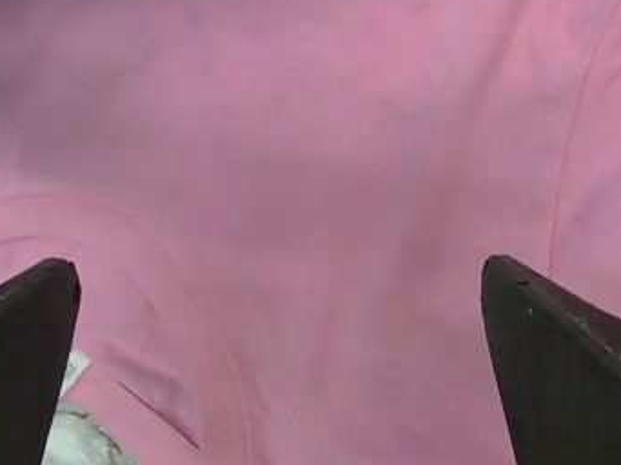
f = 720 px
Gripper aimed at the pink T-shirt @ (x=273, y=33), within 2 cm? no
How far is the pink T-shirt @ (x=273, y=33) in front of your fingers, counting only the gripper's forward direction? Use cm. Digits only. 13.0
